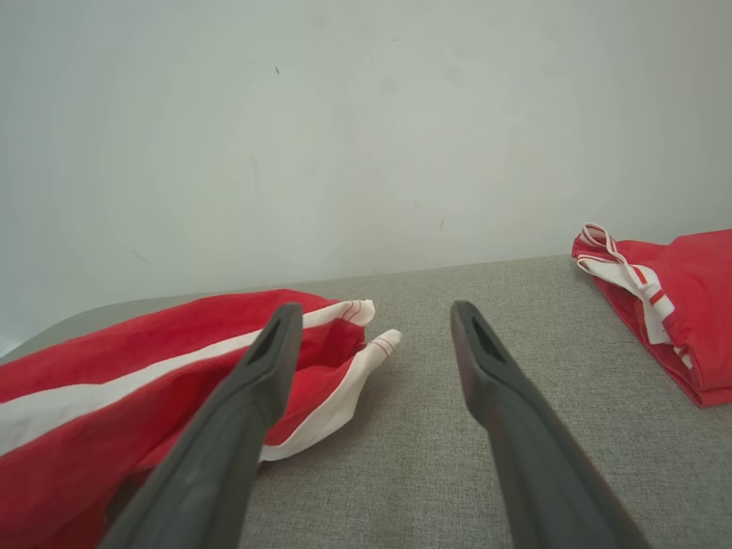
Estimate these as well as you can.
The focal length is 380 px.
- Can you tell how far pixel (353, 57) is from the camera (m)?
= 0.455
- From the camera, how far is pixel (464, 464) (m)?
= 0.182
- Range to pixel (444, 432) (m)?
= 0.200
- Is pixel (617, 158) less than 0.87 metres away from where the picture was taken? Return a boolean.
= true
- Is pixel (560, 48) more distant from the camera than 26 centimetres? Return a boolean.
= true
